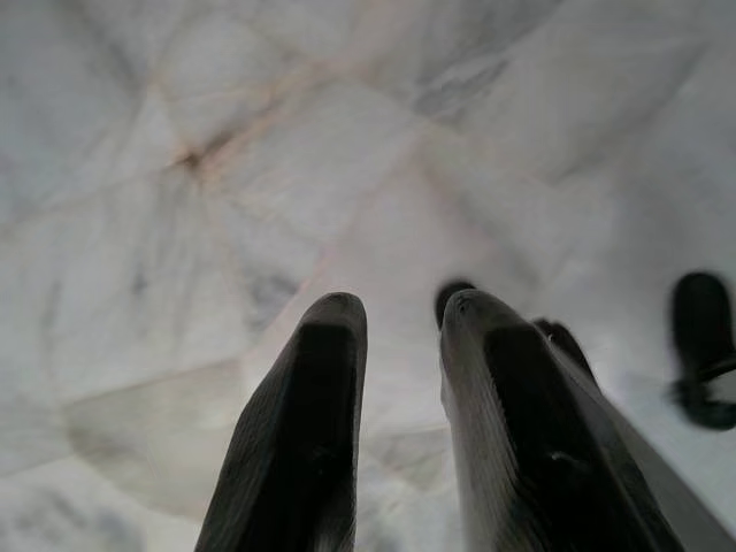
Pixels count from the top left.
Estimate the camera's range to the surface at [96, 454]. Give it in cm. Maybe 83.5 centimetres.
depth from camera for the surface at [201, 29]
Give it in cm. Depth: 77.6 centimetres.
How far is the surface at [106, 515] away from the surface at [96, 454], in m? Around 0.112 metres.
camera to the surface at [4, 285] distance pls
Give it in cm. About 86.3 centimetres from the camera.
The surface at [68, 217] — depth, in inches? Roughly 32.9 inches from the viewpoint.
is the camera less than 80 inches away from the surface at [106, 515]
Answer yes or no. Yes
